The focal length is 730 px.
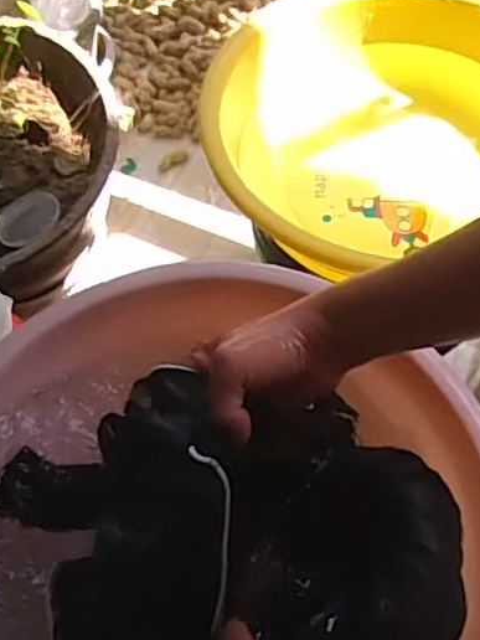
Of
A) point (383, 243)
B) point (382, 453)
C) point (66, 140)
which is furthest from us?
point (66, 140)

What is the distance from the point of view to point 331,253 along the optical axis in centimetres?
55.5

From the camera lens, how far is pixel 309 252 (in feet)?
1.836

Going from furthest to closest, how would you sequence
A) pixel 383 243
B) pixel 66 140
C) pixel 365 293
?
pixel 66 140 → pixel 383 243 → pixel 365 293

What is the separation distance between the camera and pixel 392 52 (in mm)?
736

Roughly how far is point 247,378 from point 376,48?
0.467 m

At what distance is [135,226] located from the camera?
38.27 inches

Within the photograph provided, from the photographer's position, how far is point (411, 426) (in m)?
0.480

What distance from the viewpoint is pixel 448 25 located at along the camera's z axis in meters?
0.714

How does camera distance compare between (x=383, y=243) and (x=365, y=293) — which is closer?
(x=365, y=293)

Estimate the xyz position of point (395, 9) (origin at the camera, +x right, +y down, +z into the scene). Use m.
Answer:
(0.150, -0.301, 0.720)

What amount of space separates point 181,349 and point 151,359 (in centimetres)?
2.4

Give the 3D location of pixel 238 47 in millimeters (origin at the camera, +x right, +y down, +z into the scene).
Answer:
(-2, -243, 658)

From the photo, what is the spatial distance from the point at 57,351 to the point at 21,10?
50.3cm

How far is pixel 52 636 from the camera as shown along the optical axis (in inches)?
17.63

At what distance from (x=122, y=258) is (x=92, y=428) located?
1.598ft

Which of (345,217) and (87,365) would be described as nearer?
(87,365)

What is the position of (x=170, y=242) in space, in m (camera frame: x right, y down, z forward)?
(-0.093, -0.102, 0.962)

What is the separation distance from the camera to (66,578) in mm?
454

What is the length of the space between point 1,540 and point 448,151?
1.792 feet

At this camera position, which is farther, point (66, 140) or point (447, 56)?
point (66, 140)

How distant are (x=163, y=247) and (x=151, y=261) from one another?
2.3 centimetres

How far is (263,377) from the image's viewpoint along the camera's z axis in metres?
0.410
